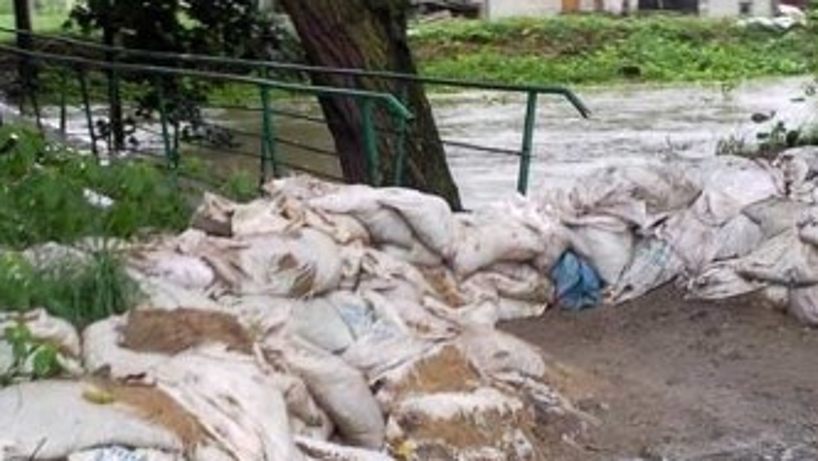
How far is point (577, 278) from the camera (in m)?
6.19
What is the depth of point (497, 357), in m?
5.00
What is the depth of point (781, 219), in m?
6.31
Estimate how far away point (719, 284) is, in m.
6.17
